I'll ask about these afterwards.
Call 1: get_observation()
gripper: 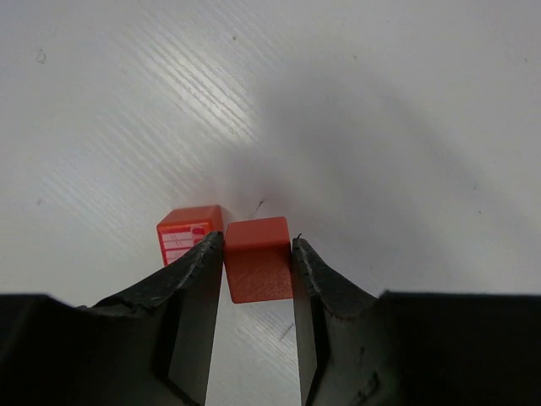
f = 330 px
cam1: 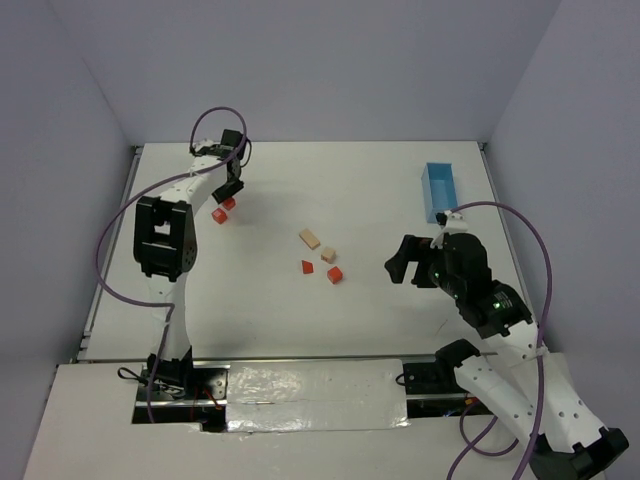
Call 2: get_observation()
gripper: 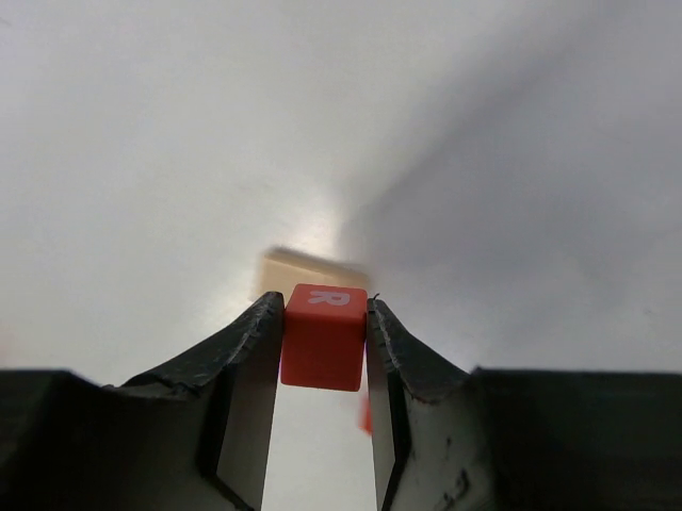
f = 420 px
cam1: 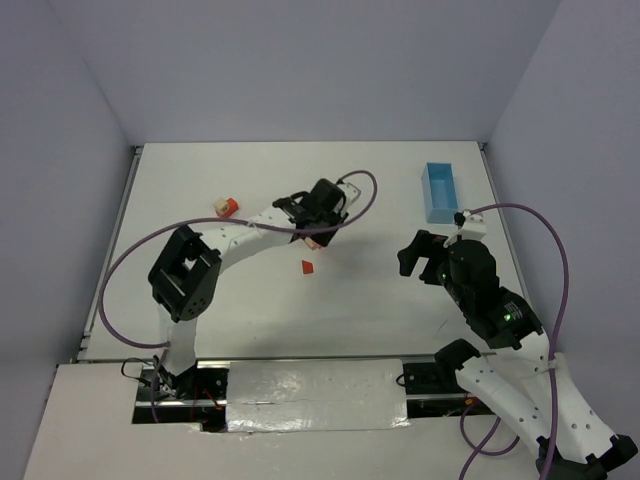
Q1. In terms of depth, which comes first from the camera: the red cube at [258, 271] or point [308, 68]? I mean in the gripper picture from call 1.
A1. The red cube at [258, 271].

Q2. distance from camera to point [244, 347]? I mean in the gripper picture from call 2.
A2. 3.8 in.

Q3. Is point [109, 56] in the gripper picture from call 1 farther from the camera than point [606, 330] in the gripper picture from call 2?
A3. No.

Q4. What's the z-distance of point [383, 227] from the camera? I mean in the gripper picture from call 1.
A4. 8.0 in.

